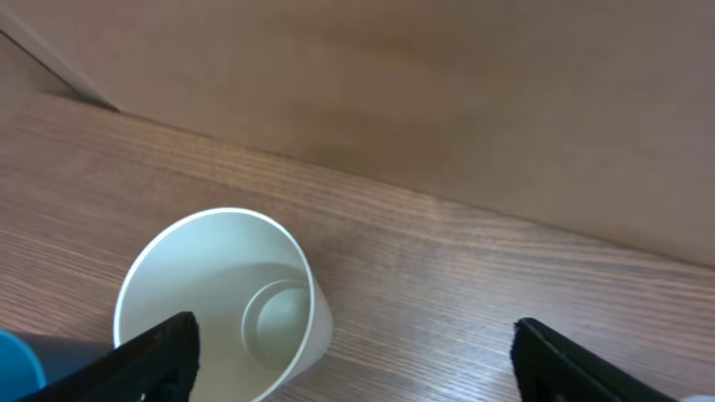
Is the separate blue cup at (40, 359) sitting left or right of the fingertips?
left
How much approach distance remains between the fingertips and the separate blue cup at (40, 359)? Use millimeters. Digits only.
41
